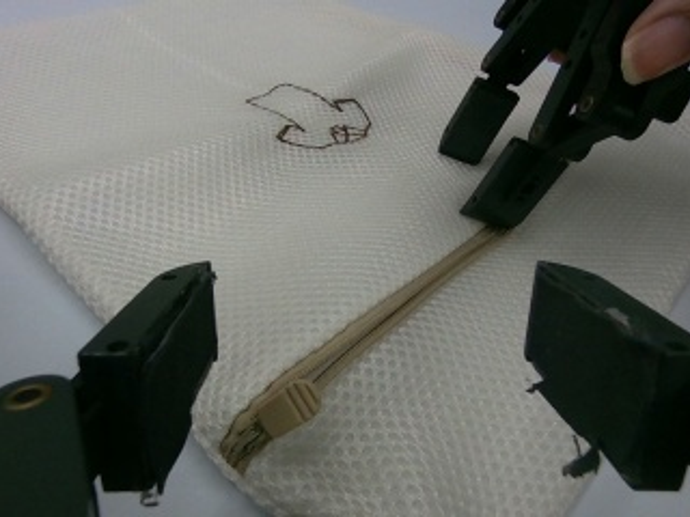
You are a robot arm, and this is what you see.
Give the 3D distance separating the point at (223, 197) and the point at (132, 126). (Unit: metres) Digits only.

0.075

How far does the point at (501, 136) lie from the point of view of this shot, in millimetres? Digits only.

267

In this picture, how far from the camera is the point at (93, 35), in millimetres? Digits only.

302

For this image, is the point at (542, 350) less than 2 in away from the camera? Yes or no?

no

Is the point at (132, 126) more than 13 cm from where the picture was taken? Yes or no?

yes

